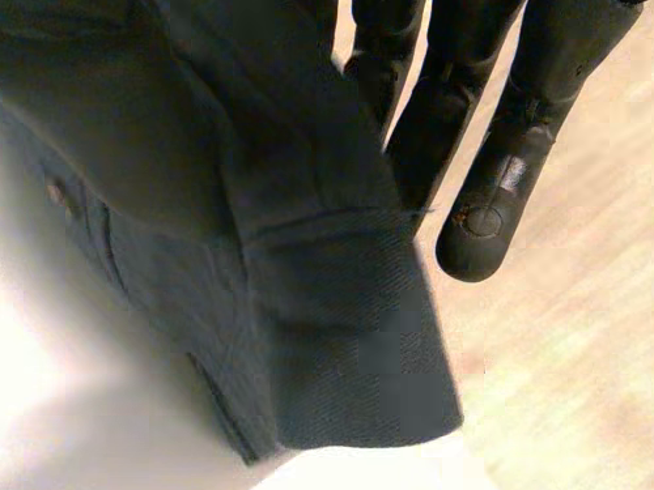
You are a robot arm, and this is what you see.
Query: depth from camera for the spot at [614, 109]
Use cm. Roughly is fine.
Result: Looks like 50 centimeters.
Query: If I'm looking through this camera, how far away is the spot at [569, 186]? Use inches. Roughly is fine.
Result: The camera is 20 inches from the spot at [569, 186].
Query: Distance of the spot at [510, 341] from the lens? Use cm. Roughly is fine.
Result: The camera is 53 centimeters from the spot at [510, 341].
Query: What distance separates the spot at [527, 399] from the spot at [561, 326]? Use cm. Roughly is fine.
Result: Just about 8 centimeters.
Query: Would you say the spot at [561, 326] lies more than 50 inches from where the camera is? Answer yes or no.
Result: No
